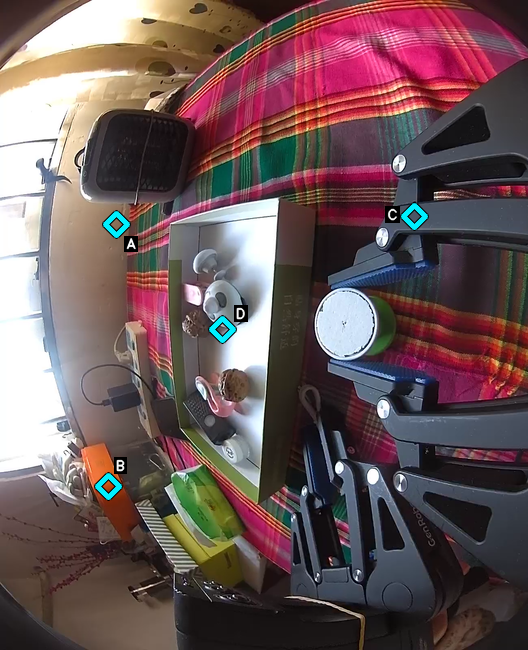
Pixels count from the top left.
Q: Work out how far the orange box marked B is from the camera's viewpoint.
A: ~382 millimeters
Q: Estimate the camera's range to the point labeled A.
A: ~461 millimeters
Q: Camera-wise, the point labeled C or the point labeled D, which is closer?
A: the point labeled C
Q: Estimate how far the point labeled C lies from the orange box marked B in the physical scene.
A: ~653 millimeters
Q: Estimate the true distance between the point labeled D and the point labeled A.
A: ~455 millimeters
